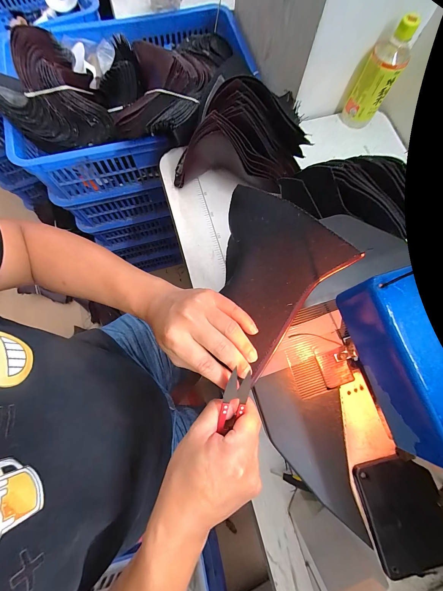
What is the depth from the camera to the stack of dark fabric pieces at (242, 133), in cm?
44.1
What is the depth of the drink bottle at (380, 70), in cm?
48.8
